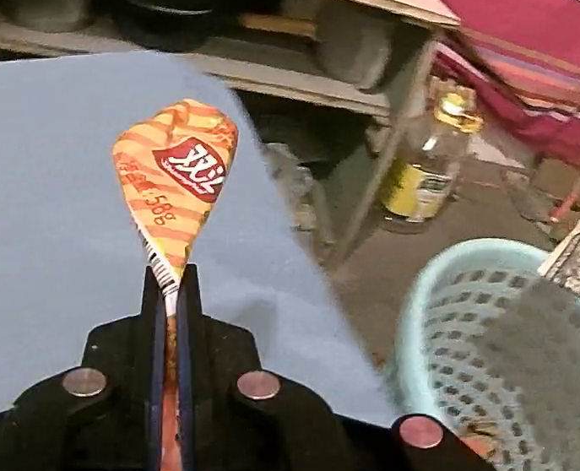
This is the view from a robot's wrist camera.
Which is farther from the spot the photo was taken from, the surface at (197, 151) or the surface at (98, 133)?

The surface at (98, 133)

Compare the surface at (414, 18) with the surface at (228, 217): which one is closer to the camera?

The surface at (228, 217)

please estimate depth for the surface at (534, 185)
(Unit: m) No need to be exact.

Approximately 1.59 metres

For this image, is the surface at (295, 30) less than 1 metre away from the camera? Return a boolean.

True

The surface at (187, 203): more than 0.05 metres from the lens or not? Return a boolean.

True

